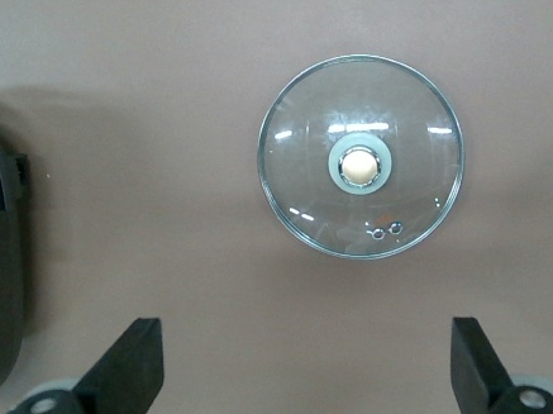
The lid @ (362,153) is located 15 inches from the end effector's fingertips.
